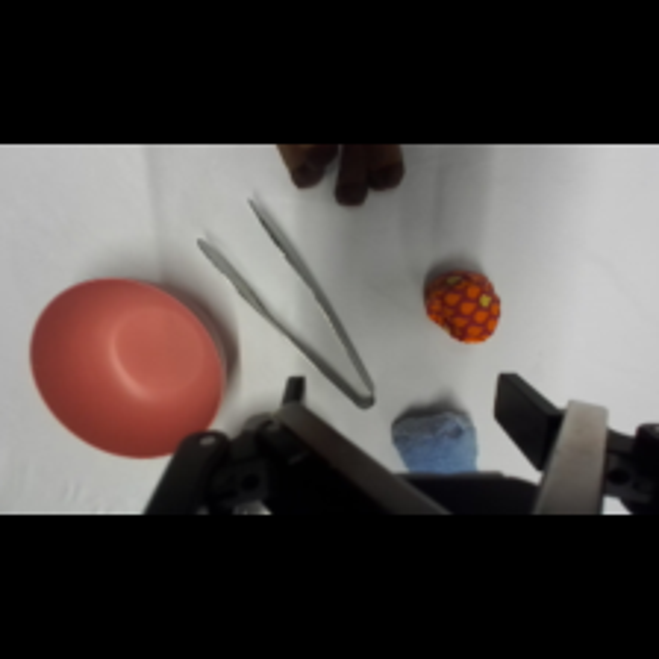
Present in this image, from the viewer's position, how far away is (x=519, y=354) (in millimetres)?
362

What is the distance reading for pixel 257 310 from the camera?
0.345m

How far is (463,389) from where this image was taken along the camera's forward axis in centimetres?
37.5

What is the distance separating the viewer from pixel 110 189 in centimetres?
33.0

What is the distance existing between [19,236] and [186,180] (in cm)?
17.8

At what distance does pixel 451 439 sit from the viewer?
34.0 cm

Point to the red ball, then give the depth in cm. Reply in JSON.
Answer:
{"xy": [463, 304], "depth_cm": 29.7}

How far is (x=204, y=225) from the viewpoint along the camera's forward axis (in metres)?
0.336

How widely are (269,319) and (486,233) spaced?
22.0 cm

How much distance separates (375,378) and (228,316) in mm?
165

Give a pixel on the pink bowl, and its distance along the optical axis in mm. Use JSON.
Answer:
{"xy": [127, 366], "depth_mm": 377}

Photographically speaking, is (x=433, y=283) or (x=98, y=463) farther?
(x=98, y=463)

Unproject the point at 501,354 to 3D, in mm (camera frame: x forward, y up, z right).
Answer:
(363, -21, 174)

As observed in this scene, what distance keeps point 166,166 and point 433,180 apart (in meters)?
0.242

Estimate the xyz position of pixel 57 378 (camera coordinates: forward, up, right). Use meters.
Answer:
(0.334, -0.042, -0.257)

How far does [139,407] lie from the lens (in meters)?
0.380

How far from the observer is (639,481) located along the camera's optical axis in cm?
10.0

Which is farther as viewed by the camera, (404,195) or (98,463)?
(98,463)

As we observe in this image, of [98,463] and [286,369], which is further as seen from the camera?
[98,463]
